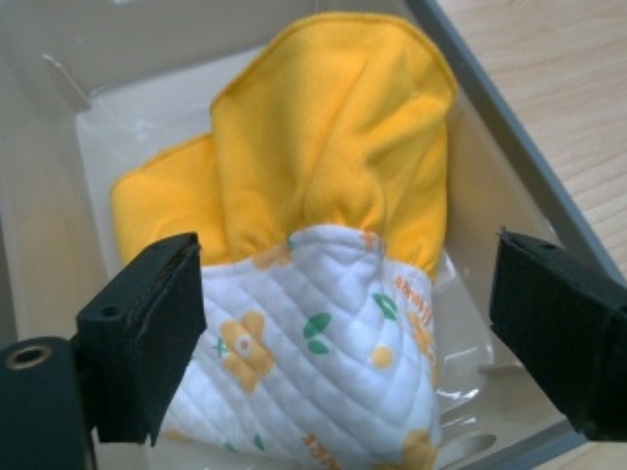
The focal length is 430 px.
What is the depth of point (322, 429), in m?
0.140
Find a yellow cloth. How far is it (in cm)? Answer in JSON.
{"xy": [322, 151], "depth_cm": 13.8}
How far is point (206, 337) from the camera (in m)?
0.176
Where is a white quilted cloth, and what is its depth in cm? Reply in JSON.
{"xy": [310, 375], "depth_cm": 14.2}
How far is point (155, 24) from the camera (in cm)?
24.4
